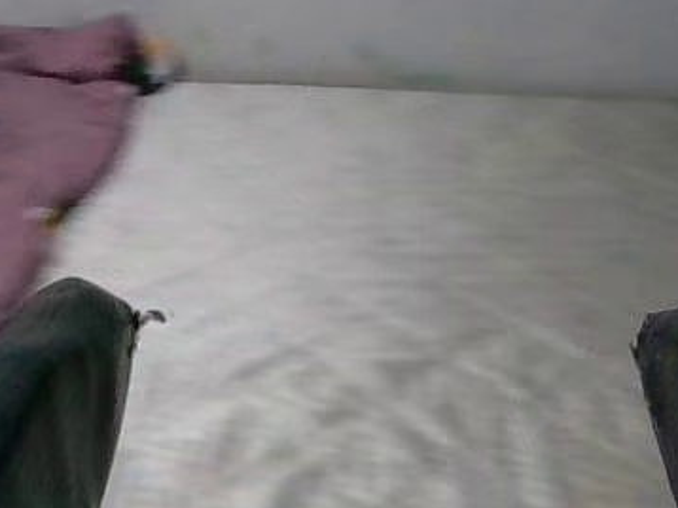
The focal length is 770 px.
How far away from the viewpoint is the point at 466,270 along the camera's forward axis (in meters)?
0.86

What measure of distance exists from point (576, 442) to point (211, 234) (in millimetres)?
482

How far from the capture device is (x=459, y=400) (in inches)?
26.53

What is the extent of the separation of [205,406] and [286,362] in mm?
91

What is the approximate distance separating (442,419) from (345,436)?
0.09m

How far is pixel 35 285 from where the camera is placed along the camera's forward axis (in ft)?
2.68

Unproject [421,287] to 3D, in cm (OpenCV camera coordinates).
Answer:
(8.8, 3.7, 83.0)

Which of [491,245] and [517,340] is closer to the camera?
[517,340]

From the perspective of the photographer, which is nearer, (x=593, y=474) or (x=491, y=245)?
(x=593, y=474)

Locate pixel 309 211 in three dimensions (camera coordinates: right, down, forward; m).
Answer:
(-0.037, -0.051, 0.963)

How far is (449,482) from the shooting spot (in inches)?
23.35

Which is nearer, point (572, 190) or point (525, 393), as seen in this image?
point (525, 393)

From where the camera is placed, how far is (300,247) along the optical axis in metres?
0.89

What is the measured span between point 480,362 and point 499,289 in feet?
0.43

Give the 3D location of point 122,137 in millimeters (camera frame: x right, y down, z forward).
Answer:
(-320, -170, 1136)

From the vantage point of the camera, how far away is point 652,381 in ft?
0.34

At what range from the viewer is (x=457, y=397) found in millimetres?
679

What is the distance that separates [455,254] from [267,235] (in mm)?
220

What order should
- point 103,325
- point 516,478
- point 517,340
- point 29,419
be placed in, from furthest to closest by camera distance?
point 517,340
point 516,478
point 103,325
point 29,419

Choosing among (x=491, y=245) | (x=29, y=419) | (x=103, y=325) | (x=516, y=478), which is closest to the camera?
(x=29, y=419)

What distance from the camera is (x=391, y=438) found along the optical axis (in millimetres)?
633

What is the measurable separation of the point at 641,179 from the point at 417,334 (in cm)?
49.8

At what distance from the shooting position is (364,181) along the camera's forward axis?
1.04 m
